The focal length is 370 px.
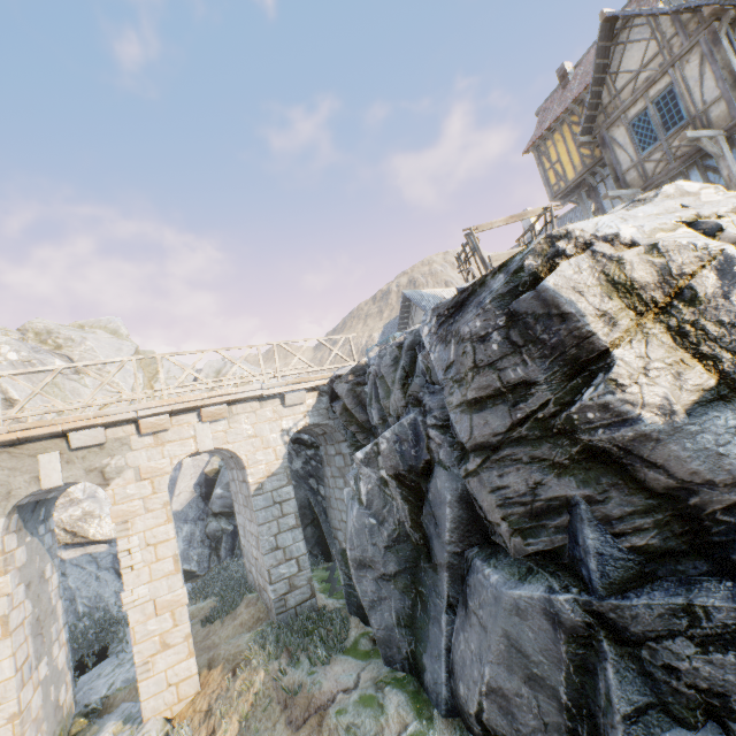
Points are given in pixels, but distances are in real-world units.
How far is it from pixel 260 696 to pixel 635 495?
25.7 ft

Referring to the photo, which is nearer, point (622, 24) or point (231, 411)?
point (231, 411)

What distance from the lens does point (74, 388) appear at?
2353 centimetres

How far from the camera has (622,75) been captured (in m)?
13.1

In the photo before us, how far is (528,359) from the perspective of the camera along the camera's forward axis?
16.9 ft

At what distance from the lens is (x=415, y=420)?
7258 millimetres

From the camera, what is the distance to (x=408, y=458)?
7305 mm

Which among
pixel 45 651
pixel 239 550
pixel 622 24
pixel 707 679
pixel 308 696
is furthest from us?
pixel 239 550

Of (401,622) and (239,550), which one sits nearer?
(401,622)

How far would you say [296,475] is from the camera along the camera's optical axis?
13953 millimetres

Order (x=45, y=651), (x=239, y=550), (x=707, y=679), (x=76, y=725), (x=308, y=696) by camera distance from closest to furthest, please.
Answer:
1. (x=707, y=679)
2. (x=308, y=696)
3. (x=45, y=651)
4. (x=76, y=725)
5. (x=239, y=550)

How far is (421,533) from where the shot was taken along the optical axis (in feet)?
23.2

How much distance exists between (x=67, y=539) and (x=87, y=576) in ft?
9.07

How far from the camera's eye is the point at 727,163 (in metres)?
10.6

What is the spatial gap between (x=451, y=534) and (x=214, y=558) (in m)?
17.4

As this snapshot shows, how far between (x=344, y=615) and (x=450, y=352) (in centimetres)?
734

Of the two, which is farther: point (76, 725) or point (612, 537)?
point (76, 725)

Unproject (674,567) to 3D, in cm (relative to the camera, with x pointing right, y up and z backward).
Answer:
(354, -231, -425)

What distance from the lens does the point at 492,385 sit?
5477 millimetres

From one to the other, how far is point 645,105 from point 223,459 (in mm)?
18902

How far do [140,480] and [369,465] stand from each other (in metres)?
5.53

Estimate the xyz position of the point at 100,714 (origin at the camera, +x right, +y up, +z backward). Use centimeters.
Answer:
(-700, -908, -963)

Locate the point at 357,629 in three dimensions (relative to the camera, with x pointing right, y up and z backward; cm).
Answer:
(-26, -630, -886)
